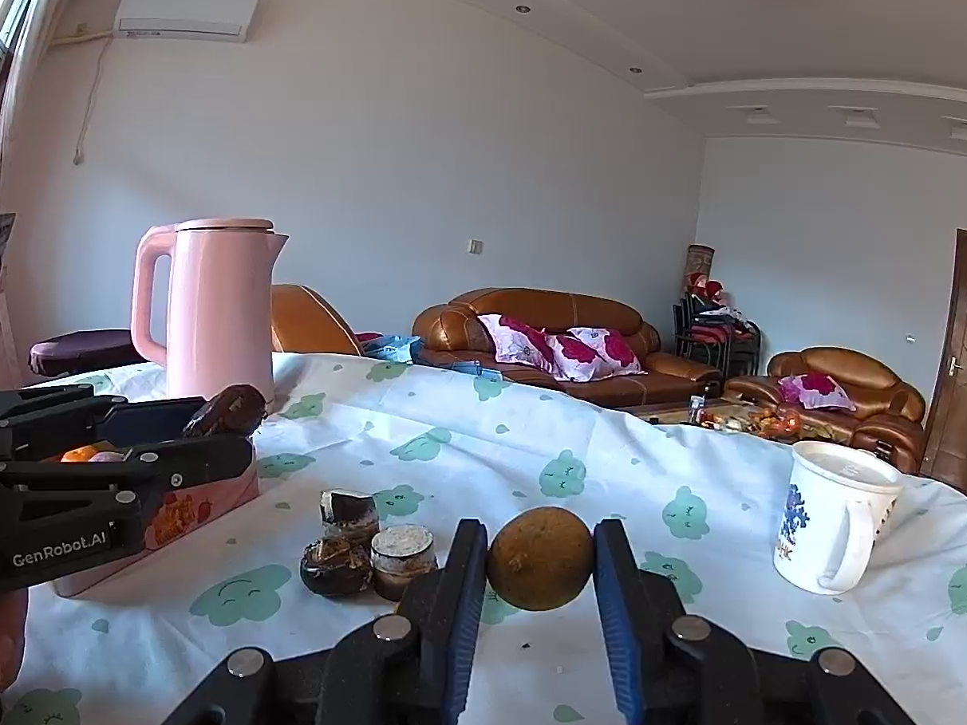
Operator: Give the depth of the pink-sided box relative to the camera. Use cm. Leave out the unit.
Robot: 27.7
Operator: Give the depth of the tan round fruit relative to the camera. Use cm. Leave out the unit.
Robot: 10.9
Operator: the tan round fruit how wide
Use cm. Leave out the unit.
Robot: 2.7
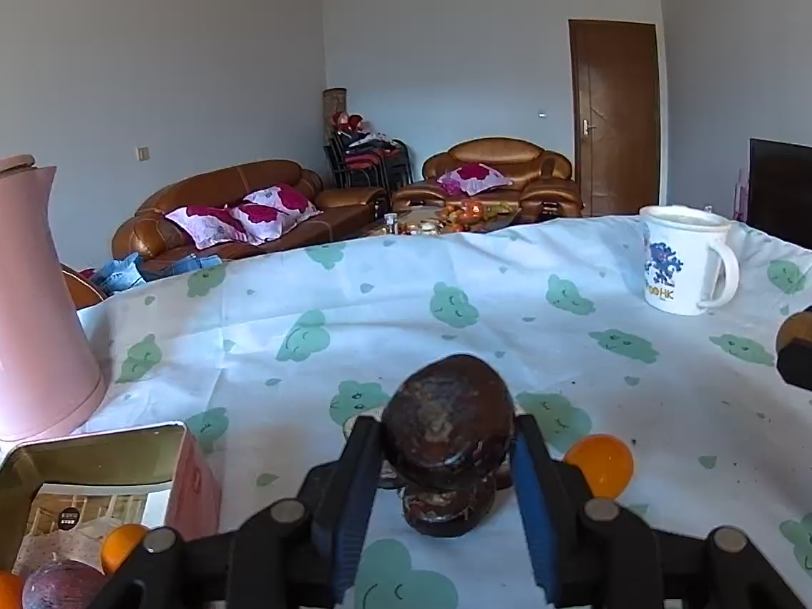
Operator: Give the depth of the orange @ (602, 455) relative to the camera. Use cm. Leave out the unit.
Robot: 19.5
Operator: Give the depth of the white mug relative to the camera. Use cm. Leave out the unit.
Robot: 36.4
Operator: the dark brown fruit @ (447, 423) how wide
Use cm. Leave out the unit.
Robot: 3.7
